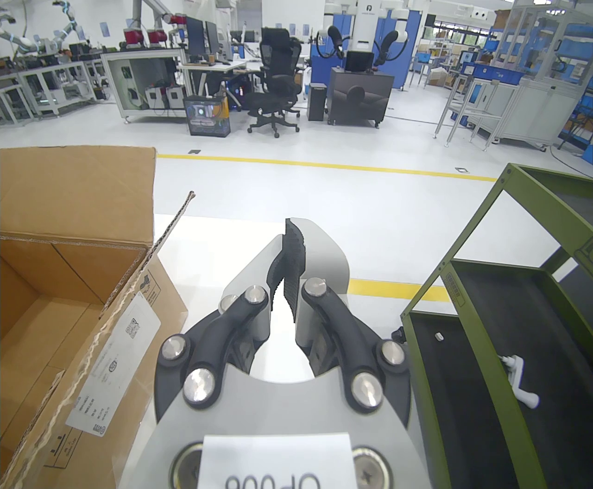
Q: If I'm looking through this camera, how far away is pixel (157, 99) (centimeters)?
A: 293.6
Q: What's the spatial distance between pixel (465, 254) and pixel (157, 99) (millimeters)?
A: 3905
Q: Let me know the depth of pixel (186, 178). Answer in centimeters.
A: 197.8
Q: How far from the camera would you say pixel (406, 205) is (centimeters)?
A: 181.3
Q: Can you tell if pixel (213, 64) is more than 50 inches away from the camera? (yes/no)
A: yes
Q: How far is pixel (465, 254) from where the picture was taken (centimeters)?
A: 142.4
